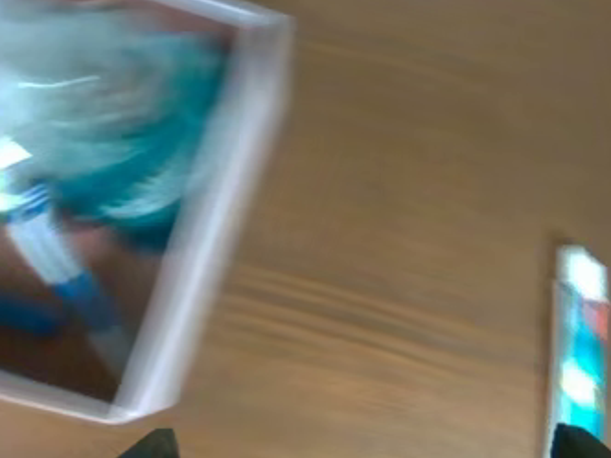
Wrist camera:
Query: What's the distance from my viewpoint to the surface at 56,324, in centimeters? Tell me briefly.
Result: Along the camera's viewing axis, the surface at 56,324 is 33.6 cm out.
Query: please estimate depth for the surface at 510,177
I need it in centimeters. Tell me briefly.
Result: The estimated depth of the surface at 510,177 from the camera is 36.7 cm.
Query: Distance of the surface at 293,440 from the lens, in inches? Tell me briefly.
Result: The surface at 293,440 sits 12.9 in from the camera.
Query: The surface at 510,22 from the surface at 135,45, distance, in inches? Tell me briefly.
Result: Between the surface at 510,22 and the surface at 135,45, the distance is 10.5 in.
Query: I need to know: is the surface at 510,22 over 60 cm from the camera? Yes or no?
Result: no
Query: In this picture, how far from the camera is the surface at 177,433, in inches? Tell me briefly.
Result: The z-distance from the camera to the surface at 177,433 is 12.9 in.
